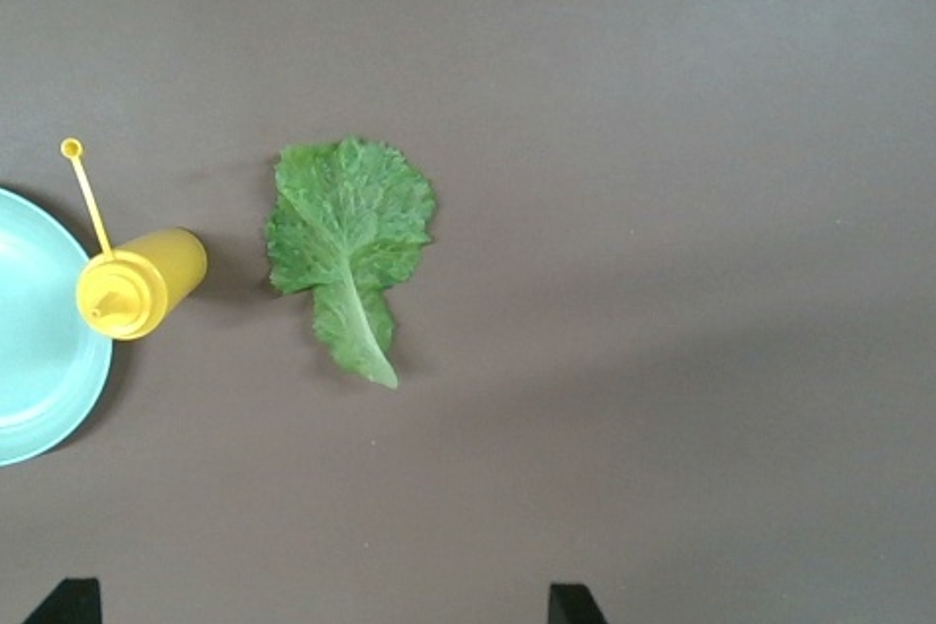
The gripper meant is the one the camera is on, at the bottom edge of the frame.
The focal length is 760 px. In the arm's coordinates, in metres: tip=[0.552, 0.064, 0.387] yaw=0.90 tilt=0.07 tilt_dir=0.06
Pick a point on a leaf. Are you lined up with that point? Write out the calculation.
Leaf: at (345, 233)
Going straight down, the gripper lands at: (335, 322)
Error right in the image ≈ 0.007 m
Error up in the image ≈ 0.060 m
Image right, in the arm's axes = (cos(yaw), sin(yaw)) = (cos(0.90), sin(0.90)) = (0.622, 0.783)
Image up, in the arm's axes = (-sin(yaw), cos(yaw)) = (-0.783, 0.622)
Move = error right × image right + error up × image up = 0.007 × (0.622, 0.783) + 0.060 × (-0.783, 0.622) = (-0.043, 0.043) m
Goal = tip + move = (0.552, 0.064) + (-0.043, 0.043) = (0.509, 0.107) m
Distance to move = √((-0.043)² + 0.043²) = 0.061 m
Lined up (within 0.02 m)? 0.061 ≥ 0.02, so no
